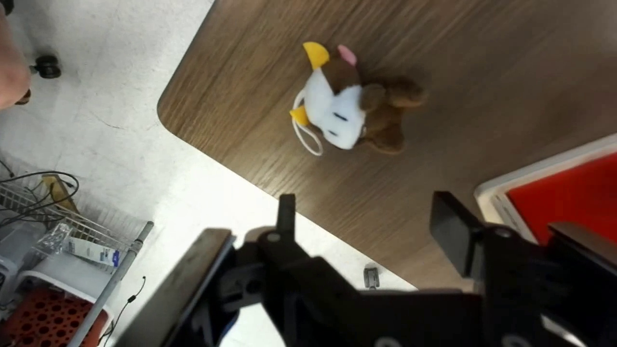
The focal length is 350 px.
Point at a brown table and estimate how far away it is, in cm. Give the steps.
Position in the image: (250, 72)
Endpoints: (189, 143), (583, 143)
Size in pixels = 583 - 189 = 394 px
True size ≈ 24.9 cm
Distance = focal length · true size / size in pixels = 350 · 24.9 / 394 = 22.1 cm
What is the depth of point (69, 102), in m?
1.03
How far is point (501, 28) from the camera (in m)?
0.18
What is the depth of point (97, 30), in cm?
90.7
